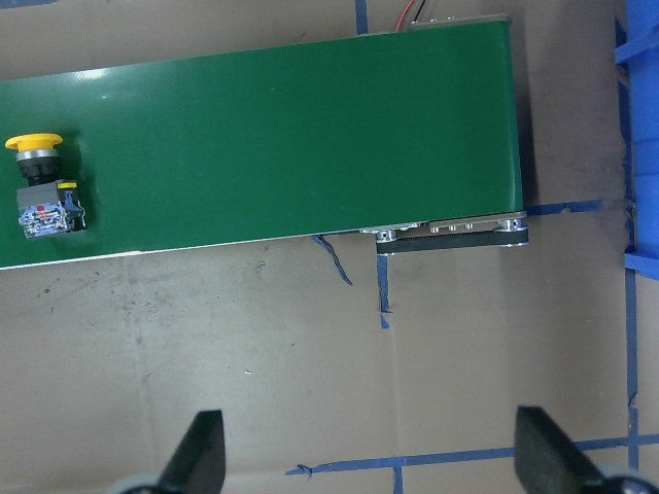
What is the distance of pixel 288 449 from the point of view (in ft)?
1.584

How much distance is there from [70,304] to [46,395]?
0.100 meters

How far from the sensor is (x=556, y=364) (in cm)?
47.1

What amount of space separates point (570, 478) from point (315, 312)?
1.199 feet

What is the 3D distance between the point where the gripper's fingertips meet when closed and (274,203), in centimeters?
25.3

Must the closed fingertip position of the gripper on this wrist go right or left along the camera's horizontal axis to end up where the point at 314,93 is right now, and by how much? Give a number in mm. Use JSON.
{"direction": "left", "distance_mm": 28}

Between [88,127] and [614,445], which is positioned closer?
[88,127]

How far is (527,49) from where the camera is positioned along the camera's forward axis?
44.0 centimetres

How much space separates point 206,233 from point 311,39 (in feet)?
0.676

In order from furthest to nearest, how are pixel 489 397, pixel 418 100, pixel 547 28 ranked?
1. pixel 489 397
2. pixel 547 28
3. pixel 418 100

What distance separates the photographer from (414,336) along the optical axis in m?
0.470

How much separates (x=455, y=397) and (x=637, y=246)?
227mm

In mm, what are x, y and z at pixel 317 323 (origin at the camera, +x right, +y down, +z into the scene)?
(-18, 79, 470)

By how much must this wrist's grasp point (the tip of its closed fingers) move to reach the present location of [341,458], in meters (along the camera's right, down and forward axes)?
(-0.005, 0.158, 0.323)

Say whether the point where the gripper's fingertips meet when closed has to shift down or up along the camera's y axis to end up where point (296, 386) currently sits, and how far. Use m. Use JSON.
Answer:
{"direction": "down", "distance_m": 0.083}

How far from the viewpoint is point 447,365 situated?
18.59 inches

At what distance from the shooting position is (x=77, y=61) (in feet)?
1.468

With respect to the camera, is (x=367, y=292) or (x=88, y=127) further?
(x=367, y=292)

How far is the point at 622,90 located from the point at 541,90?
0.248 ft

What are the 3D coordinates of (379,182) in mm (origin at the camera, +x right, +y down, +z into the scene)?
(35, -49, 384)

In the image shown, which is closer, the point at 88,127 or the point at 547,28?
the point at 88,127

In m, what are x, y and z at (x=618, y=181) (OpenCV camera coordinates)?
(0.269, -0.059, 0.452)

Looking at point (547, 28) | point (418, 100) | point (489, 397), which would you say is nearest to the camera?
point (418, 100)

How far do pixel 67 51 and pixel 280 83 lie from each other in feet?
0.745

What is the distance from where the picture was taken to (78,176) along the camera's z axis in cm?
39.0

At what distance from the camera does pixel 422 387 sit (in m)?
0.475

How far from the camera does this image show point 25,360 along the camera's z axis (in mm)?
478
